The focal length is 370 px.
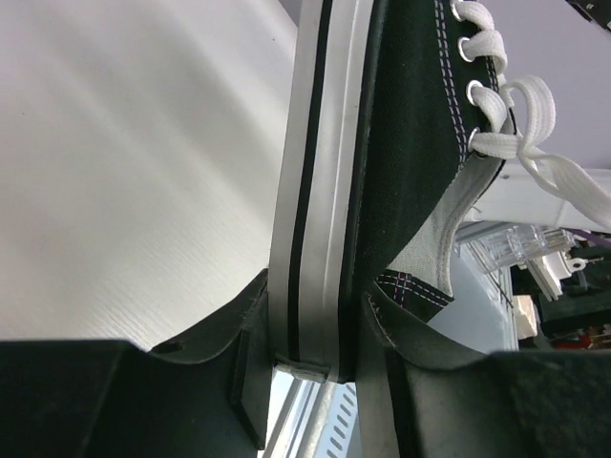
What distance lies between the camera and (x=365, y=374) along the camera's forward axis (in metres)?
0.10

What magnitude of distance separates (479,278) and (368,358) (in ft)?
2.67

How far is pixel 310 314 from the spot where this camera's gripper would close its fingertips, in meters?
0.04

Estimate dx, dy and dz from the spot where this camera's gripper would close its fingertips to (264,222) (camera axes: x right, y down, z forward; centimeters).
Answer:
(-4.8, -2.6, 23.7)

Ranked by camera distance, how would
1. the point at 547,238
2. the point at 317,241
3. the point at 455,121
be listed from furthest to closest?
the point at 547,238
the point at 455,121
the point at 317,241

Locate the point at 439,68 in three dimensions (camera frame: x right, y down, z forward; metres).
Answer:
(0.047, -0.058, 0.134)

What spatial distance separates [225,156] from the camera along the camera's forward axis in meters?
0.38

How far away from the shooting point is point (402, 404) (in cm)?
6.1

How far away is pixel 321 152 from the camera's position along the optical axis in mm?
113

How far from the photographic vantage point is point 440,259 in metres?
0.16

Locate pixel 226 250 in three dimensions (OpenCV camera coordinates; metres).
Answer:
(-0.075, 0.019, 0.336)

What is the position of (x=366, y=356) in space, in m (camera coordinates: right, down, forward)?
(0.015, 0.034, 0.100)

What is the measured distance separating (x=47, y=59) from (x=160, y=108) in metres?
0.09

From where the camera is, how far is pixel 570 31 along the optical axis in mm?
542

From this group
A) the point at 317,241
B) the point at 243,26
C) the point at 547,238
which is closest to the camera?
the point at 317,241

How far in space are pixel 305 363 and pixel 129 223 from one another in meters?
0.21

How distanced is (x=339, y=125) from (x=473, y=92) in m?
0.07

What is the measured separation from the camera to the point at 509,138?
143mm

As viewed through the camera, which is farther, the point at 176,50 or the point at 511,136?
the point at 176,50

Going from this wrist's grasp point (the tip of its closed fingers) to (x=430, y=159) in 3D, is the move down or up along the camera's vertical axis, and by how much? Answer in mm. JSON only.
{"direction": "up", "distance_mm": 45}

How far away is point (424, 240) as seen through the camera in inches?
6.25

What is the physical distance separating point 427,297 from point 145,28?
1.205ft

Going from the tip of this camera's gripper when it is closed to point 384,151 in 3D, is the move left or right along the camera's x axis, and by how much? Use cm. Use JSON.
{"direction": "right", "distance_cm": 2.3}

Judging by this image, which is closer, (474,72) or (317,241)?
(317,241)

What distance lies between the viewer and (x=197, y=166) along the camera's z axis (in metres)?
0.34

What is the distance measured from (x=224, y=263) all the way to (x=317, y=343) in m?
0.23

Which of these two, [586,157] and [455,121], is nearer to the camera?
[455,121]
